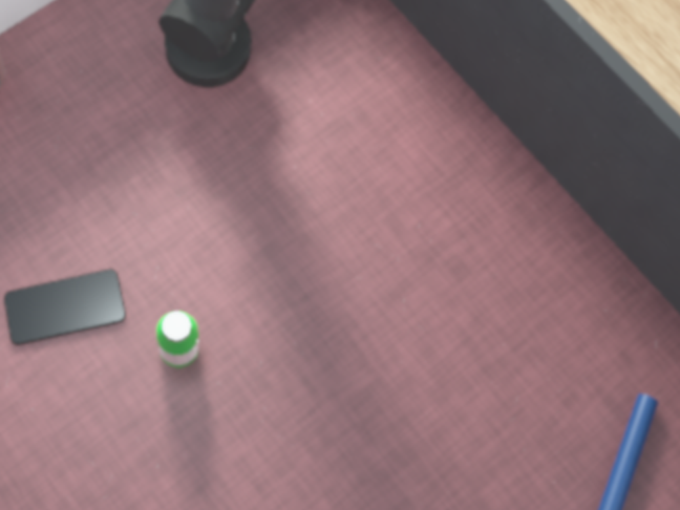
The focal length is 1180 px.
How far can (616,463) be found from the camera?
142.3 cm

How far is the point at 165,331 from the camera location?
1320 millimetres

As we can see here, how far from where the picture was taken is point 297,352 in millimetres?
1440

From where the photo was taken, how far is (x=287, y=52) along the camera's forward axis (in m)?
1.560

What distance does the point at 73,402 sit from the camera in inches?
54.85

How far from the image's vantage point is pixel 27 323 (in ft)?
4.614

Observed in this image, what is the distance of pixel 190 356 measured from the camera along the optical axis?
4.538ft

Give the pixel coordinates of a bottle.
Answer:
(178, 339)

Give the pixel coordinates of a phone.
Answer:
(63, 306)

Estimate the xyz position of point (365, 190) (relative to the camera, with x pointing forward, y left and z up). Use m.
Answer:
(1.512, -0.032, 0.083)

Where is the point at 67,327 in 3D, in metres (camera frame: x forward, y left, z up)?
(1.410, 0.328, -0.088)

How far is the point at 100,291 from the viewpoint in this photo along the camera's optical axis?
142.8cm
